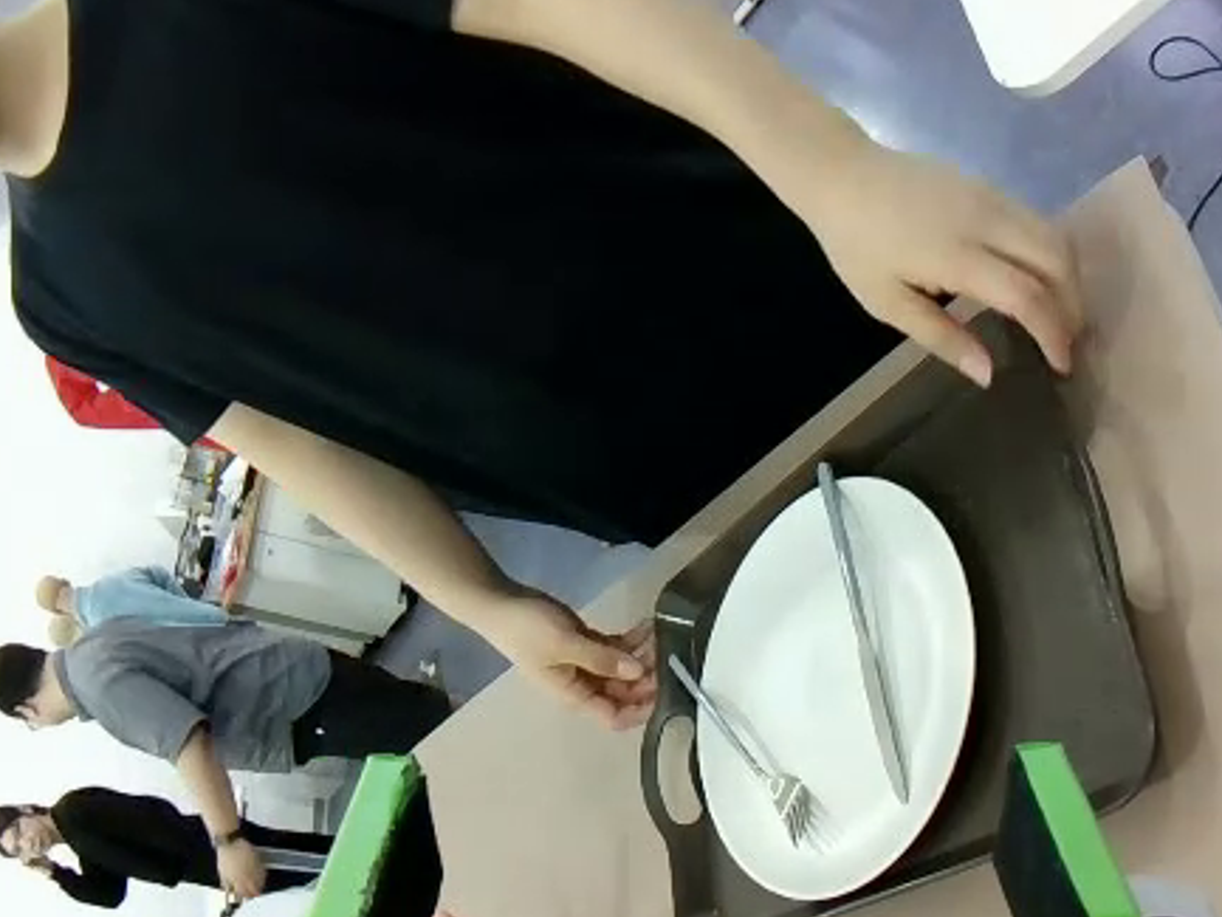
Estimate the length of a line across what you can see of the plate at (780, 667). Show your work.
Physical span ≈ 25.4 cm
Opposite edges: (813, 898), (860, 477)
Span in pixels = √((860 − 813)² + (898 − 477)²) = 424 px
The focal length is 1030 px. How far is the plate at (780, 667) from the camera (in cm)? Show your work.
Depth = focal length × physical span / span in pixels = 1030 × 25.4 / 424 = 61.7 cm
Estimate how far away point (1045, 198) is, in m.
1.75
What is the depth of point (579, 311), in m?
0.67
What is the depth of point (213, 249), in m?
0.57
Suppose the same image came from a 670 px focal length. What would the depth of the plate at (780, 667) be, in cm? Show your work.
Depth = focal length × physical span / span in pixels = 670 × 25.4 / 424 = 40.1 cm
